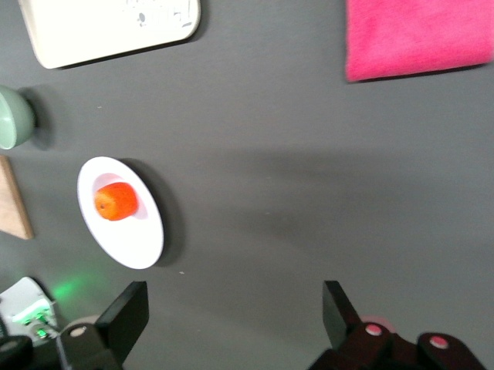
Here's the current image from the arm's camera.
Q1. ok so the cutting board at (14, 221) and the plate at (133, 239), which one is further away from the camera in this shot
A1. The cutting board.

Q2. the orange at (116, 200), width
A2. Approximately 0.07 meters.

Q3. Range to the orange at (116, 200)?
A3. Approximately 0.50 meters.

